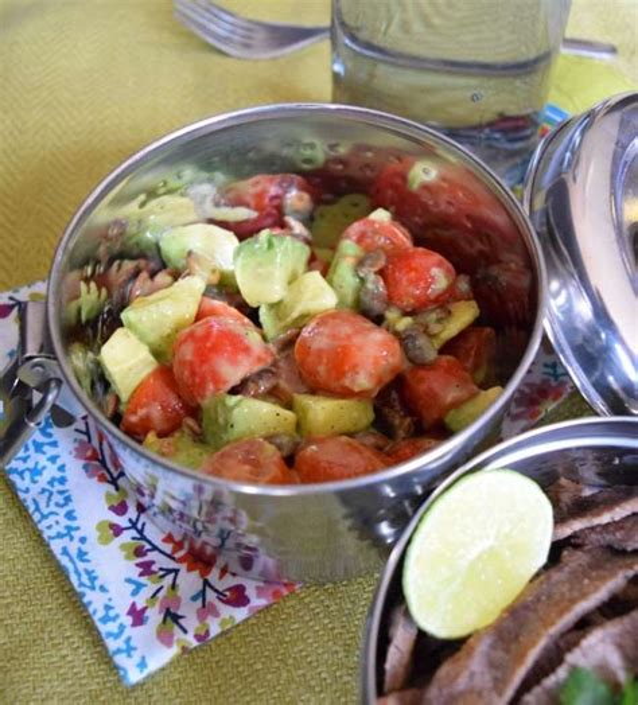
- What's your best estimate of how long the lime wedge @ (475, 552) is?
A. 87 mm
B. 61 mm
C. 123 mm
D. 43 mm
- D. 43 mm
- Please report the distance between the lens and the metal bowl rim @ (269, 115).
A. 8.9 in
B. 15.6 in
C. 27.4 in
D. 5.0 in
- B. 15.6 in
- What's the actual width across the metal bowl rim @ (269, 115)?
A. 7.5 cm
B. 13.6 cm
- B. 13.6 cm
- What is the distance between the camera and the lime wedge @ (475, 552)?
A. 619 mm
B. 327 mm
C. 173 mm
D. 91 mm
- B. 327 mm
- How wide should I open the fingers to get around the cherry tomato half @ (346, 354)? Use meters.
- 0.029 m.
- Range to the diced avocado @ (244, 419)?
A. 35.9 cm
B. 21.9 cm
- A. 35.9 cm
